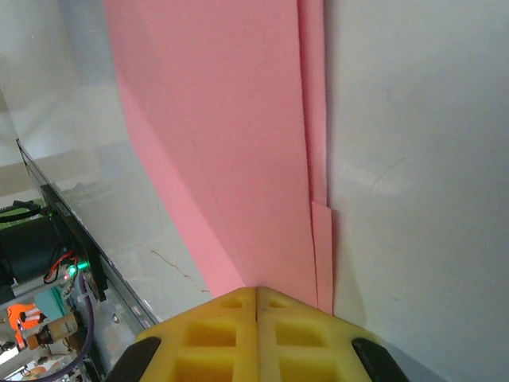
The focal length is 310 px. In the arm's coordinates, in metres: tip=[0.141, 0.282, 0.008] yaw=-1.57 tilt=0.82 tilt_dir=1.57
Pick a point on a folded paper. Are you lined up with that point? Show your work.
Folded paper: pixel (231, 143)
Spot straight below the gripper: (261, 299)
Gap right in the image ≈ -0.011 m
Gap up in the image ≈ 0.047 m
Image right, in the arm's axes = (cos(yaw), sin(yaw)) = (cos(-1.57), sin(-1.57)) = (0.001, -1.000)
Image up, in the arm's axes = (-sin(yaw), cos(yaw)) = (1.000, 0.001)
Move = gap right × image right + gap up × image up = -0.011 × (0.001, -1.000) + 0.047 × (1.000, 0.001) = (0.047, 0.011) m
New position = tip + move = (0.141, 0.282) + (0.047, 0.011) = (0.188, 0.293) m
Distance to move = √(0.047² + 0.011²) = 0.048 m
Lined up (within 0.02 m)? 0.048 ≥ 0.02, so no
